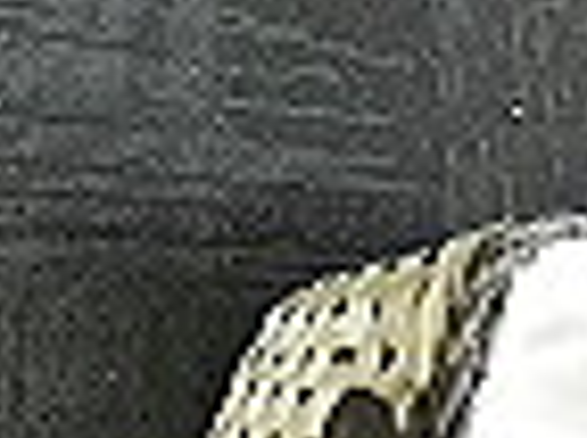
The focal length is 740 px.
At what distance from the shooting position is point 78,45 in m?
0.350

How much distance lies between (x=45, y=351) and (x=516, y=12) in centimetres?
34.8

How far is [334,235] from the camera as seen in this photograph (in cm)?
37.4

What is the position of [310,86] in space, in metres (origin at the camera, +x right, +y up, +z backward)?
(0.009, 0.070, -0.395)

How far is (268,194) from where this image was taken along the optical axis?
0.365 metres

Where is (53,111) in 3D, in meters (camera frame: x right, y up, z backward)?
(-0.109, 0.049, -0.336)

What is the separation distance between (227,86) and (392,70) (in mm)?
102

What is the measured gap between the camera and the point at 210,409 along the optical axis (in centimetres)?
32.5

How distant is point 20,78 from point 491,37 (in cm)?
27.8

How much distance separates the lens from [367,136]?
0.400 metres

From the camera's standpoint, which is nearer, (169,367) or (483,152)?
(169,367)

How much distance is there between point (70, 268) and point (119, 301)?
1.01 inches

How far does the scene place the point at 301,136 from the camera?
38.3 cm

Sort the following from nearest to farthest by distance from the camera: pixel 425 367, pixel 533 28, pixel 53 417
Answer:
1. pixel 425 367
2. pixel 53 417
3. pixel 533 28

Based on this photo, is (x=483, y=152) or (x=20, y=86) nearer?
(x=20, y=86)

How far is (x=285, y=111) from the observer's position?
0.383m

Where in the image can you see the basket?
(582,425)

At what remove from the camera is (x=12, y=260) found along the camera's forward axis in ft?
1.020
